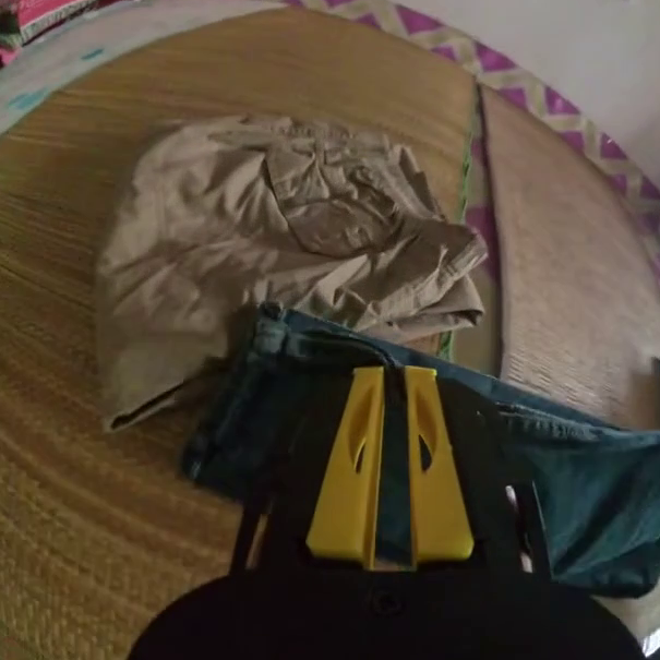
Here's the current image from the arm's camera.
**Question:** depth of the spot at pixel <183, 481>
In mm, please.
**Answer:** The spot at pixel <183, 481> sits about 212 millimetres away.

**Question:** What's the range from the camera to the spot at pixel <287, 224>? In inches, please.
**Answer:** About 12.2 inches.

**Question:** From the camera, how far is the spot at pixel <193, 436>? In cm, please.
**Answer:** The camera is 21.0 centimetres from the spot at pixel <193, 436>.

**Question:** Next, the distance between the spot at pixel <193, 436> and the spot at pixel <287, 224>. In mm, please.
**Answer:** ~214 millimetres

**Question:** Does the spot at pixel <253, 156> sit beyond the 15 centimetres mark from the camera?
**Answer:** Yes

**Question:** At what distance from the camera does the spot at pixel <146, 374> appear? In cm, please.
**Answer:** I'd estimate 20.4 centimetres.

